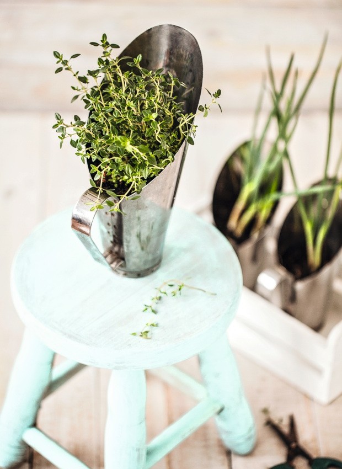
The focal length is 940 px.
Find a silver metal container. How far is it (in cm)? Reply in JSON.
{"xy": [158, 196], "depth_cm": 97.4}
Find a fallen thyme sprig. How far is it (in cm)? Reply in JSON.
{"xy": [157, 297], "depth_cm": 101.8}
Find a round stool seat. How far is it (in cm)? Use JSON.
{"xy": [117, 301], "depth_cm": 101.8}
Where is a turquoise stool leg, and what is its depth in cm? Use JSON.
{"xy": [229, 397], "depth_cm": 112.8}
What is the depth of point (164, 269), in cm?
106.2
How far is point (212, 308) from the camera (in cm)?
101.7
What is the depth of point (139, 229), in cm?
99.2
